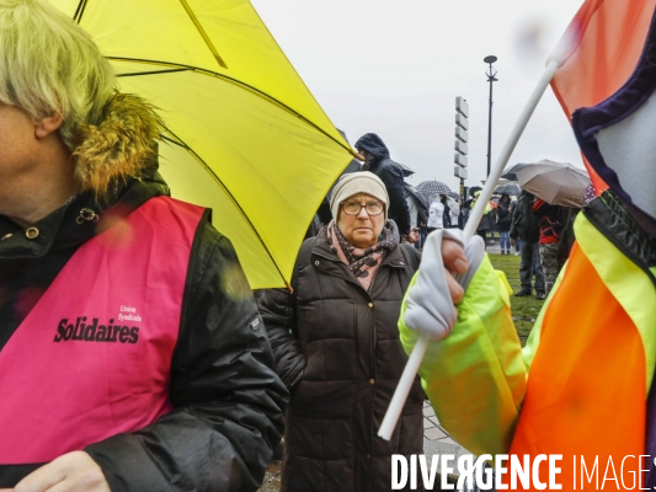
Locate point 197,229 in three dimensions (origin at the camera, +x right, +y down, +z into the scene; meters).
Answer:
(-0.35, -0.04, 1.51)

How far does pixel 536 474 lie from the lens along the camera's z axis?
1.24 meters

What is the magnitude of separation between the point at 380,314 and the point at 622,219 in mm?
1592

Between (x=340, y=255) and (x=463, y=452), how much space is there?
83.8 inches

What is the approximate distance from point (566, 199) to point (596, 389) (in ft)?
25.1

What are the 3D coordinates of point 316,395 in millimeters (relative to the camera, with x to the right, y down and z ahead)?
(-53, 726, 2739)

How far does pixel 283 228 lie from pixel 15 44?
106 cm

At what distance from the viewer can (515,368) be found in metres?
1.32

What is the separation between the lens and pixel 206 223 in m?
1.56

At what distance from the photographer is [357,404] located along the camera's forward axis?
2.71 m

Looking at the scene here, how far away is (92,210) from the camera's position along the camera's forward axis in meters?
1.43

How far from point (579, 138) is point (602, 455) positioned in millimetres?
728

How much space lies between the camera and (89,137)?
4.71 feet

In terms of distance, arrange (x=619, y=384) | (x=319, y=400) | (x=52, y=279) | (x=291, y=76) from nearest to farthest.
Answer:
1. (x=619, y=384)
2. (x=52, y=279)
3. (x=291, y=76)
4. (x=319, y=400)

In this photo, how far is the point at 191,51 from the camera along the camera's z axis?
180 cm

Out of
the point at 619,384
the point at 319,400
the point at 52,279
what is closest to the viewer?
the point at 619,384

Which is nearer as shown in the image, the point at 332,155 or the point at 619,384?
the point at 619,384

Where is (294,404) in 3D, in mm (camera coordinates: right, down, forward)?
(-165, 790, 2821)

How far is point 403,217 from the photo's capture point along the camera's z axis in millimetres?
5374

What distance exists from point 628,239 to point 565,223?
771 centimetres

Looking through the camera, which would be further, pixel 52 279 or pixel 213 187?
pixel 213 187

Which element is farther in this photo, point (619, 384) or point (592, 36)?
point (592, 36)

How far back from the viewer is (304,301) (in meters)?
2.82
